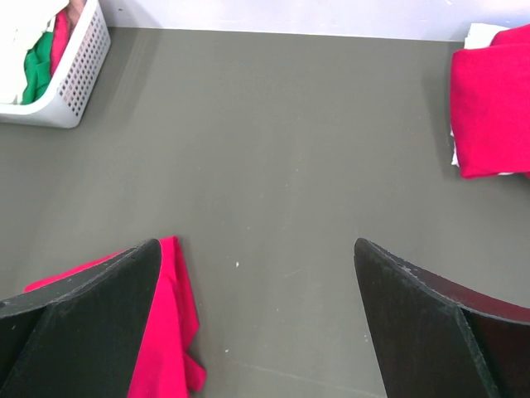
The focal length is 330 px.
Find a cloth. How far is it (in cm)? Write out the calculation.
Pixel: (490, 76)
Edges: (490, 46), (490, 175)
Apparent span = 175 - 46 = 129 px
Physical span ≈ 16.2 cm
Depth = focal length · physical span / apparent span = 330 · 16.2 / 129 = 41.4 cm
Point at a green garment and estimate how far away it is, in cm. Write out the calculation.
Pixel: (37, 58)
Edges: (24, 67), (49, 68)
Apparent span = √((49 - 24)² + (68 - 67)²) = 25 px
Physical span ≈ 4.0 cm
Depth = focal length · physical span / apparent span = 330 · 4.0 / 25 = 52.8 cm
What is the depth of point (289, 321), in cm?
40.2
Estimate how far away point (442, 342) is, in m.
0.08
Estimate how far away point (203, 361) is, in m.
0.40
